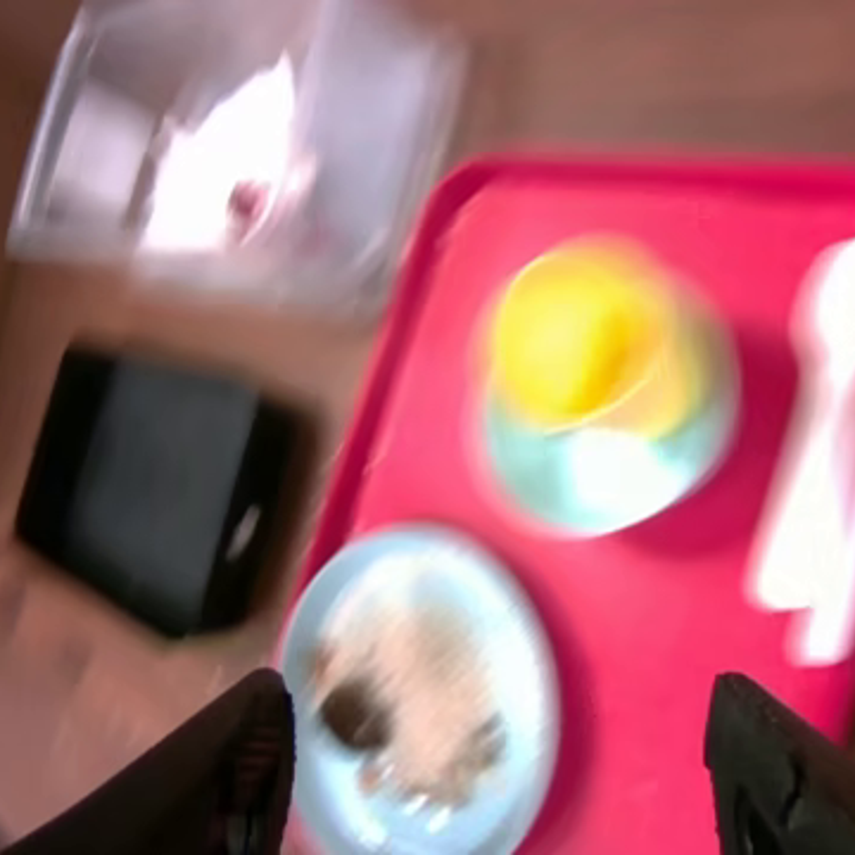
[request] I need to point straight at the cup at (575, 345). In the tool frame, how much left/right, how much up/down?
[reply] Move the gripper 0.029 m right and 0.026 m down.
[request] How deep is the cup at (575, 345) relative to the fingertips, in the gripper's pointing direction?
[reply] Estimated 0.215 m.
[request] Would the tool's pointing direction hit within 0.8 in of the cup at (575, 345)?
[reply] No.
